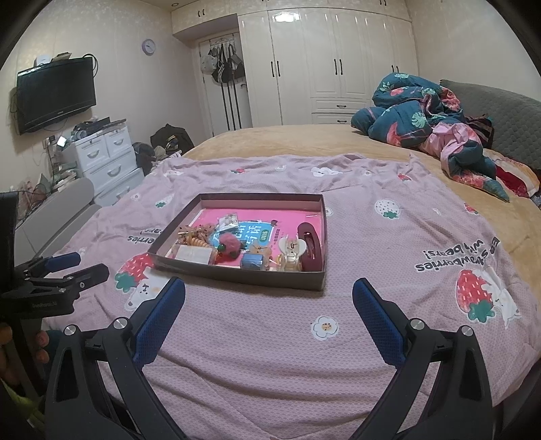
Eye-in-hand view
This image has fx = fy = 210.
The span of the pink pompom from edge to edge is 0.038 m.
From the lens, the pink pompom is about 0.346 m away.
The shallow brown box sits 0.492 m from the camera.
